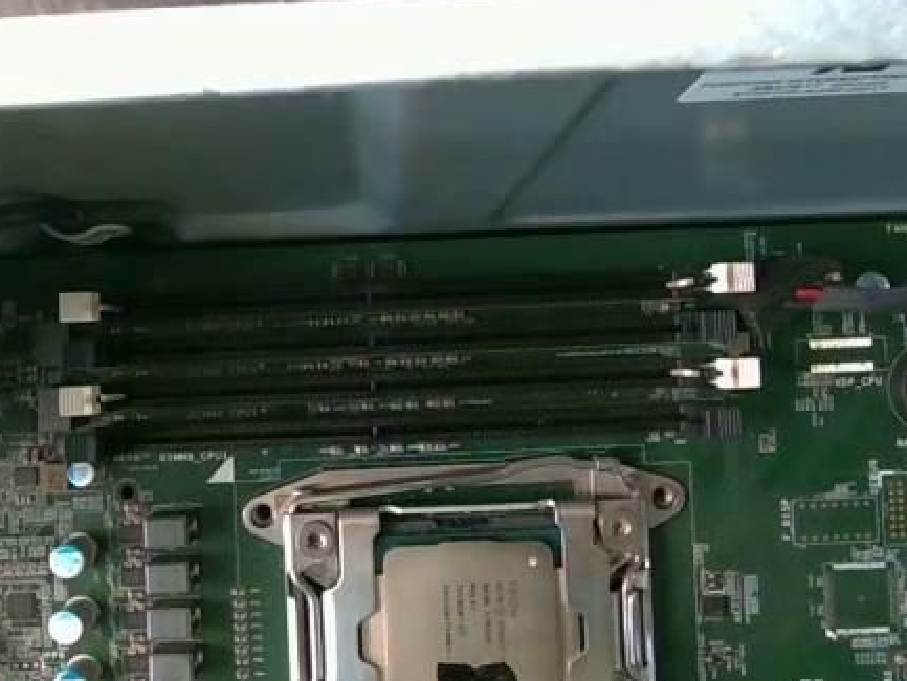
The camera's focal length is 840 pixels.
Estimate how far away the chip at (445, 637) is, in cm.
19.0
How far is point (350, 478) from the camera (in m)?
0.20
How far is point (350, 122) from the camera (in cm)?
11.4
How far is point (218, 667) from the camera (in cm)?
19.5
